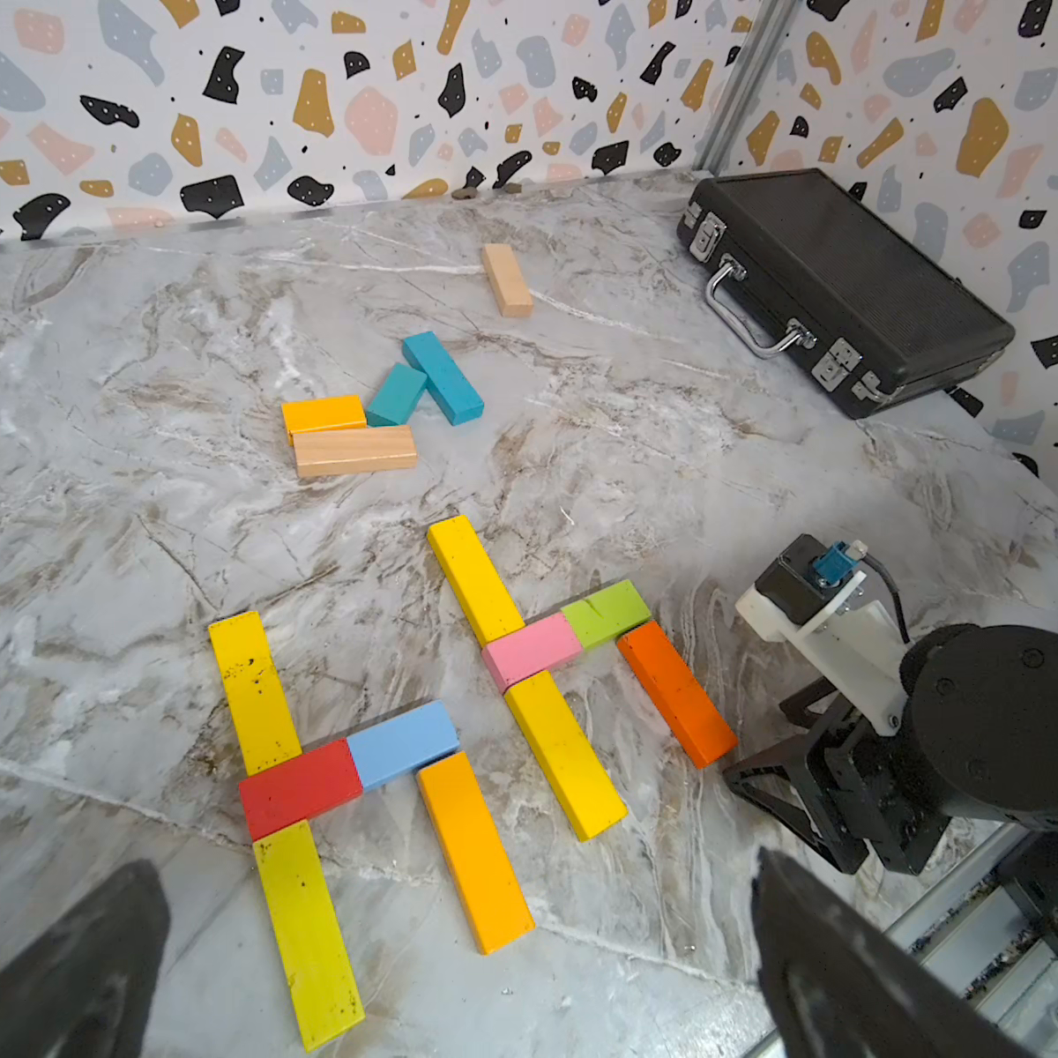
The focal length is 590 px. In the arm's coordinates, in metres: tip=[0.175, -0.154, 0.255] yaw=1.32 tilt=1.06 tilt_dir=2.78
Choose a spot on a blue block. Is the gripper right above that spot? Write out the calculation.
Blue block: pixel (404, 742)
Spot straight below the gripper: (364, 943)
Error right in the picture ~ 0.013 m
Error up in the picture ~ 0.090 m
Picture right, in the arm's axes = (cos(yaw), sin(yaw)) = (cos(1.32), sin(1.32)) = (0.248, 0.969)
Picture up, in the arm's axes = (-sin(yaw), cos(yaw)) = (-0.969, 0.248)
Move = error right * picture right + error up * picture up = 0.013 * (0.248, 0.969) + 0.090 * (-0.969, 0.248) = (-0.084, 0.035) m
Goal = tip + move = (0.175, -0.154) + (-0.084, 0.035) = (0.091, -0.119) m
Distance to move = sqrt((-0.084)**2 + 0.035**2) = 0.091 m
Lined up (within 0.02 m)? 0.091 >= 0.02, so no
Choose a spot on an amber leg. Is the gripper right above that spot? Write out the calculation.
Amber leg: pixel (473, 853)
Spot straight below the gripper: (364, 943)
Error right in the picture ~ 0.052 m
Error up in the picture ~ 0.037 m
Picture right, in the arm's axes = (cos(yaw), sin(yaw)) = (cos(1.32), sin(1.32)) = (0.248, 0.969)
Picture up, in the arm's axes = (-sin(yaw), cos(yaw)) = (-0.969, 0.248)
Move = error right * picture right + error up * picture up = 0.052 * (0.248, 0.969) + 0.037 * (-0.969, 0.248) = (-0.023, 0.060) m
Goal = tip + move = (0.175, -0.154) + (-0.023, 0.060) = (0.152, -0.094) m
Distance to move = sqrt((-0.023)**2 + 0.060**2) = 0.064 m
Lined up (within 0.02 m)? 0.064 >= 0.02, so no
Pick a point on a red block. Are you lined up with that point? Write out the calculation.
Red block: pixel (301, 787)
Spot straight below the gripper: (364, 943)
Error right in the picture ~ -0.040 m
Error up in the picture ~ 0.065 m
Picture right, in the arm's axes = (cos(yaw), sin(yaw)) = (cos(1.32), sin(1.32)) = (0.248, 0.969)
Picture up, in the arm's axes = (-sin(yaw), cos(yaw)) = (-0.969, 0.248)
Move = error right * picture right + error up * picture up = -0.040 * (0.248, 0.969) + 0.065 * (-0.969, 0.248) = (-0.073, -0.023) m
Goal = tip + move = (0.175, -0.154) + (-0.073, -0.023) = (0.102, -0.177) m
Distance to move = sqrt((-0.073)**2 + (-0.023)**2) = 0.077 m
Lined up (within 0.02 m)? 0.077 >= 0.02, so no
